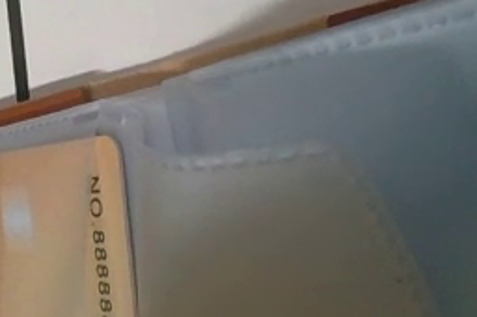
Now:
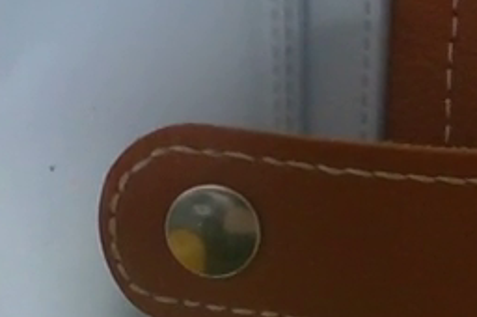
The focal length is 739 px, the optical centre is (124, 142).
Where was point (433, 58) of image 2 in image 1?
out of view
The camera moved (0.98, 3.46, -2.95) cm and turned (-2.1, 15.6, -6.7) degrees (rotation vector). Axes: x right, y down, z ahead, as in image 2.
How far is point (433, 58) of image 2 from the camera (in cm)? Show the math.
Same point in image 1: out of view, so can't triangulate
Depth by eye ~ 8.0 cm
